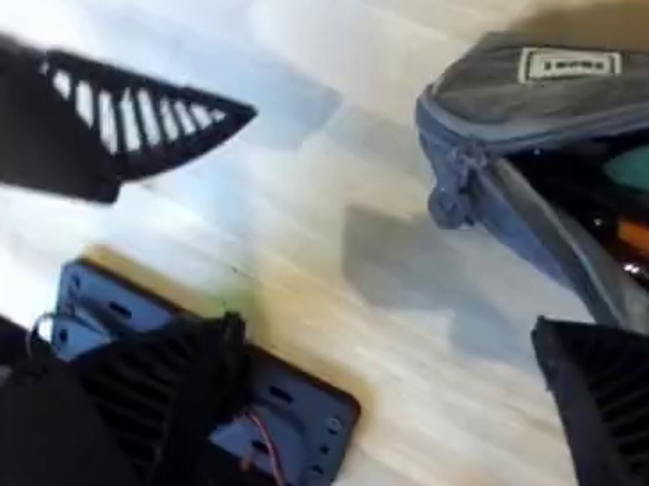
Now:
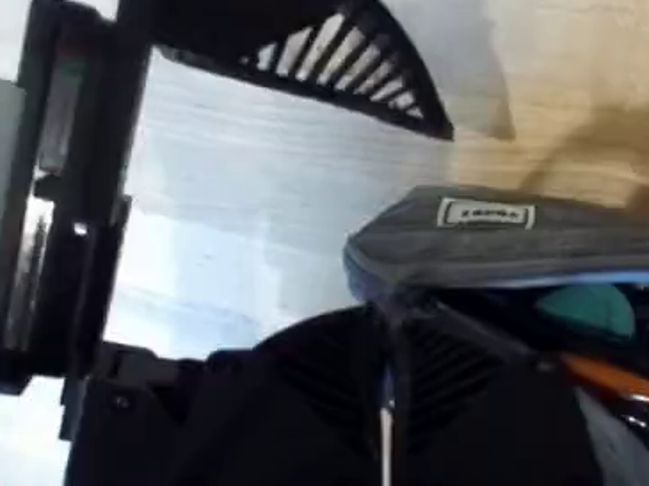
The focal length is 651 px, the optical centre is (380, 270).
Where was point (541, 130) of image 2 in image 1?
out of view
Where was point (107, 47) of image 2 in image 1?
out of view
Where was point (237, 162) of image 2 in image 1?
out of view
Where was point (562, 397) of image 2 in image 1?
on the gripper
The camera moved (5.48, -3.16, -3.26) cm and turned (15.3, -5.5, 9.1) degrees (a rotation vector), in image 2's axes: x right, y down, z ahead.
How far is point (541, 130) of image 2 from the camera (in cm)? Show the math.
Match in image 1: out of view, so can't triangulate
Depth by eye ~ 29.7 cm
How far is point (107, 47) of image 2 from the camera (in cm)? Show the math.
Match in image 1: out of view, so can't triangulate
Depth by eye ~ 16.8 cm
